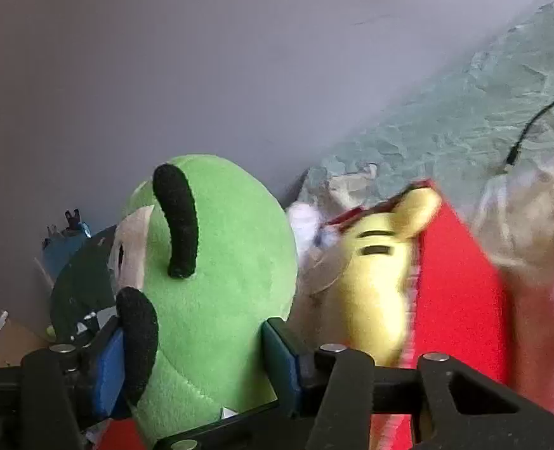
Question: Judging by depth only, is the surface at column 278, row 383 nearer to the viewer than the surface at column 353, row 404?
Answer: Nope

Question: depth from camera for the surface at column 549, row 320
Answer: 26.1 centimeters

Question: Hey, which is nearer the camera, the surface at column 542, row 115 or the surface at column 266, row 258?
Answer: The surface at column 266, row 258

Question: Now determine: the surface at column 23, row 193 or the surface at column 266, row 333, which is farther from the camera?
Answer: The surface at column 23, row 193

